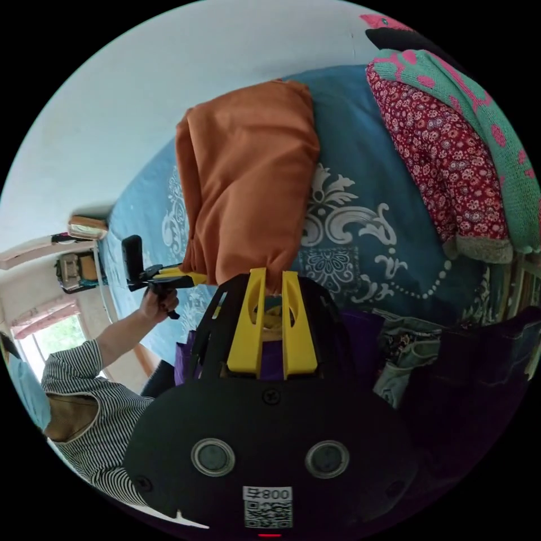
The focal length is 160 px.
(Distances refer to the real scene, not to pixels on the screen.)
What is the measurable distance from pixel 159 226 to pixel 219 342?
1.418 feet

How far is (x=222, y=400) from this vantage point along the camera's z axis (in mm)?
42

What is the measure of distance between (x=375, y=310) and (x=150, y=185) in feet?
1.969

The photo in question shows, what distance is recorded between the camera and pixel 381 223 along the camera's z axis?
6.04 inches

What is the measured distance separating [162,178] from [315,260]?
42.6cm

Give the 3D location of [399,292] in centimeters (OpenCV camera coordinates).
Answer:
(15.8, 2.3, 16.0)

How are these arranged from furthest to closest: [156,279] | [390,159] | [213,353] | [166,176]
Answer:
[166,176], [156,279], [390,159], [213,353]

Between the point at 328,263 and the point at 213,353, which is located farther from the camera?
the point at 328,263

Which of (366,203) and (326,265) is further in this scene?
(326,265)

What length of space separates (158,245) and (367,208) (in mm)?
481

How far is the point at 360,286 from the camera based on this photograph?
18.2 cm

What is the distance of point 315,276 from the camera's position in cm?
20.6

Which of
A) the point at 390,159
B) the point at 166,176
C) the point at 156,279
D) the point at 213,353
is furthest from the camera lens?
the point at 166,176

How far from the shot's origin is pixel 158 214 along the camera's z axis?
0.344 meters

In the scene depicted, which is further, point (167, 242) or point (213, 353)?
point (167, 242)

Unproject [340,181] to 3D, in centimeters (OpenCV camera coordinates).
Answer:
(7.9, -11.0, 16.0)

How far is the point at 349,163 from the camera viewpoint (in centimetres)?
14.8

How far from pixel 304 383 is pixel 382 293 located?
0.177 meters

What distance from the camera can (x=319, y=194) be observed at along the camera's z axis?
0.175 metres

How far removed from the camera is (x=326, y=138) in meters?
0.150

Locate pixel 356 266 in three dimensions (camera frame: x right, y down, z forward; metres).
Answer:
(0.102, -0.009, 0.179)

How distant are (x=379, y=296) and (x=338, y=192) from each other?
0.138m

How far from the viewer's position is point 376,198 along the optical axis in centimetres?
14.8
